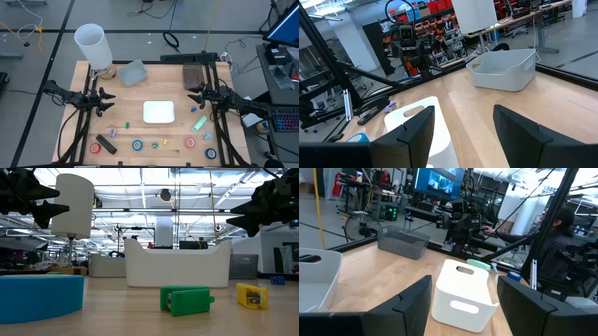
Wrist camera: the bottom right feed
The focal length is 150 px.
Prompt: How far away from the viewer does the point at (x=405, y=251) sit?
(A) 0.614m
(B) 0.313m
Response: A

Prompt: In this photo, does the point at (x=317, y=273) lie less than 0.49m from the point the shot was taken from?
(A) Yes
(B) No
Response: A

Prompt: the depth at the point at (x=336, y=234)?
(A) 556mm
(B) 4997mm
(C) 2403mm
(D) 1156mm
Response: C

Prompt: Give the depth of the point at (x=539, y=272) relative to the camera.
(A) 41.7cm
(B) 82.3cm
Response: B

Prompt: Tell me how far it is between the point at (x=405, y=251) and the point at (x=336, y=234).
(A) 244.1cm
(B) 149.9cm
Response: A

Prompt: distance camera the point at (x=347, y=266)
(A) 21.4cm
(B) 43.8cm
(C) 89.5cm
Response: B

